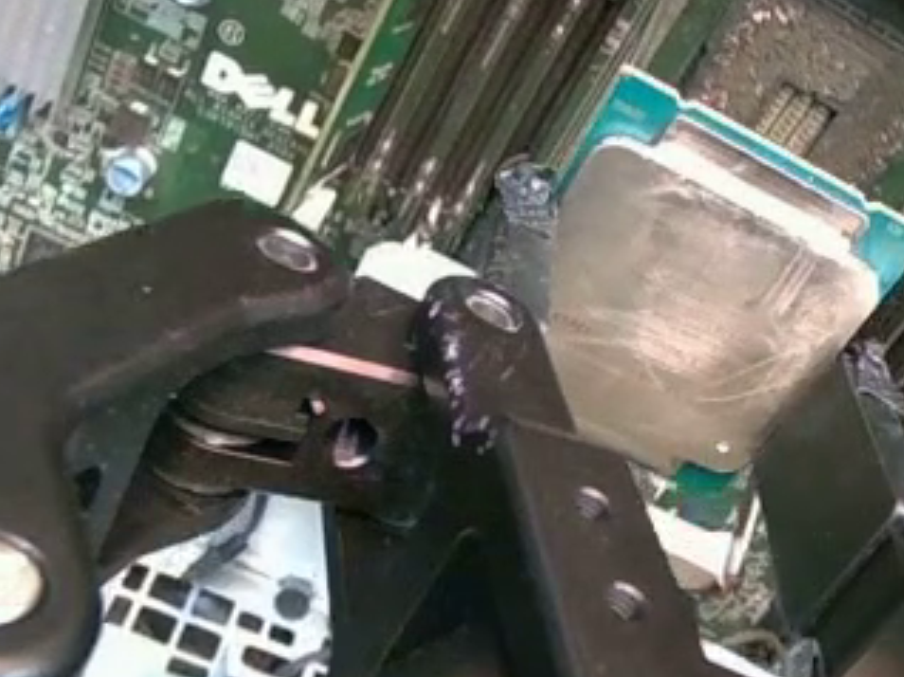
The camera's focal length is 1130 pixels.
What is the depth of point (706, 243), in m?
0.140
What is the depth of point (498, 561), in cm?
8.3
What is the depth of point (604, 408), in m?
0.156
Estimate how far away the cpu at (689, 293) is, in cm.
15.0
